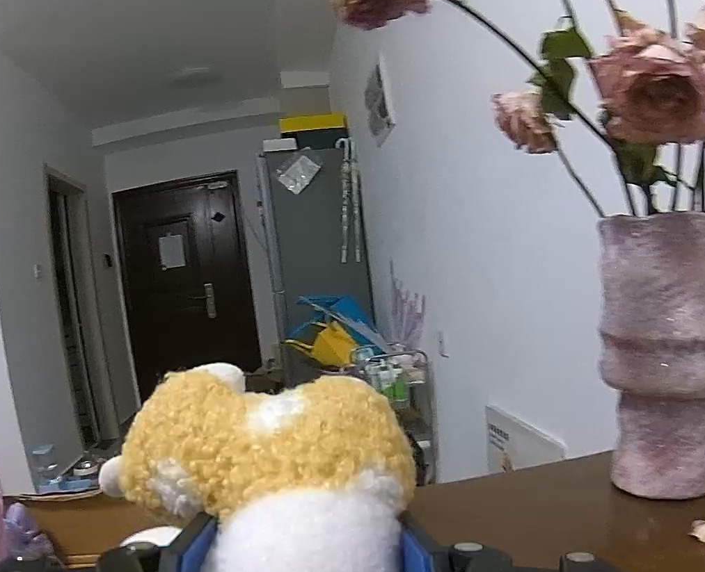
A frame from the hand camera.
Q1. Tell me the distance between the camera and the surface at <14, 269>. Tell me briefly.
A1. It's about 2.47 m away.

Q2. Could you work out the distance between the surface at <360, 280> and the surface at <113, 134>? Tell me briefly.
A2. They're about 2.81 m apart.

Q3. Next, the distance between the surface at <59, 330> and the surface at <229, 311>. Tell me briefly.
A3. About 1.77 m.

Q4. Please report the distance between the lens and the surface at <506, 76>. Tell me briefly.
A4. The camera is 1.06 m from the surface at <506, 76>.

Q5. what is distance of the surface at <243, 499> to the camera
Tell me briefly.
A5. The surface at <243, 499> sits about 0.12 m away.

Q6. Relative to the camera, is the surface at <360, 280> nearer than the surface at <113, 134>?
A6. Yep.

